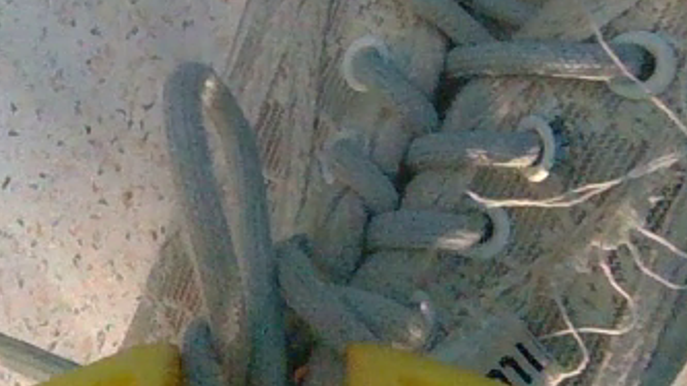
If I crop the image to keep only what lies left of the gripper, will the worn beige fabric sneaker still be in the crop?
A) no
B) yes
-> A
Suppose a robot must pull the worn beige fabric sneaker, not push it, so it lines up with the image centre. Which side of the worn beige fabric sneaker should the gripper hold, right or left?
A) right
B) left
-> B
